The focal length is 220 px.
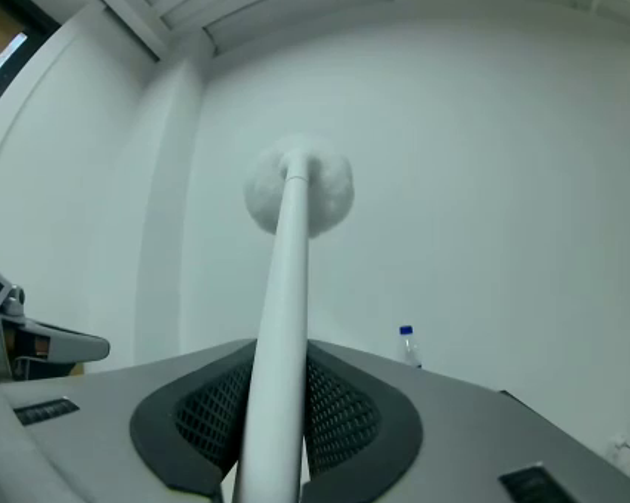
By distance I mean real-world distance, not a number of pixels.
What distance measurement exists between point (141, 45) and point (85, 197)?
123.9 centimetres

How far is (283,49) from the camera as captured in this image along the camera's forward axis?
37.94 inches

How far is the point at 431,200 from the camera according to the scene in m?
0.68

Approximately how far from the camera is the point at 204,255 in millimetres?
827

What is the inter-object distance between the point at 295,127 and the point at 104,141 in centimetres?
104.7

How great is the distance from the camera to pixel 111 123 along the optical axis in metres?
0.81

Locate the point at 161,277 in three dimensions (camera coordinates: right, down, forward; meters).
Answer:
(-0.593, 0.117, 0.759)

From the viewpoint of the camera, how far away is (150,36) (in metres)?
0.85

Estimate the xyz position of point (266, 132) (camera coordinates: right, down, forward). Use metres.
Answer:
(-0.200, -0.513, 0.862)

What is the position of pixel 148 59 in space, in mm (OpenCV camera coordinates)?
(-1152, -1342, 968)

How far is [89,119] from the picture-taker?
692 mm

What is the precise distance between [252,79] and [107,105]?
2.859 feet

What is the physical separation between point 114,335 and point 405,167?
4.051ft

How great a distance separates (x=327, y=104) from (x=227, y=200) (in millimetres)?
590

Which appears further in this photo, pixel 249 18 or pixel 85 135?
pixel 249 18

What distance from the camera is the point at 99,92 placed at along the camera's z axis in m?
0.71

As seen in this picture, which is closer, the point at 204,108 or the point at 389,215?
the point at 389,215

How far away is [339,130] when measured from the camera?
31.05 inches

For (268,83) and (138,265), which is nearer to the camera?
(138,265)

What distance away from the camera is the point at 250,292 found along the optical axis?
759 millimetres

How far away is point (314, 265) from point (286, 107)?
0.71 metres
